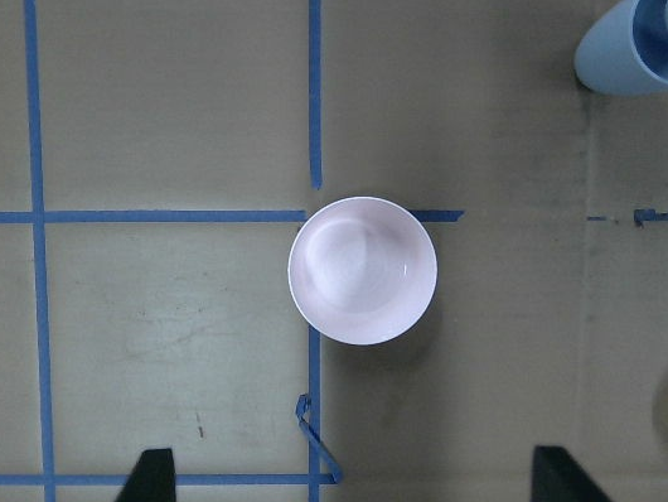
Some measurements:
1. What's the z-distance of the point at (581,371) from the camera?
around 53.6cm
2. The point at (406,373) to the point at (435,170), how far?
around 18.3cm
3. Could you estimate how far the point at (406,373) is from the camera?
around 52.9cm
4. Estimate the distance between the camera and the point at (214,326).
around 51.6cm
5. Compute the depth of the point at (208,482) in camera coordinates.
around 53.2cm
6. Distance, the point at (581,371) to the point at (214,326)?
around 33.2cm
